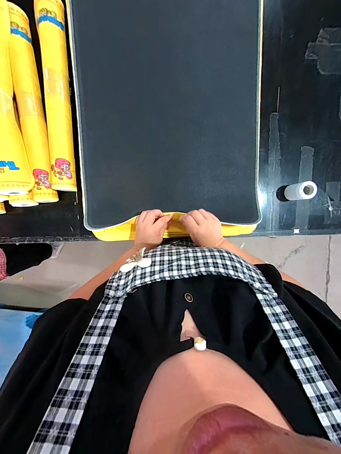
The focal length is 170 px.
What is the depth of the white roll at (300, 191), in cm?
50.0
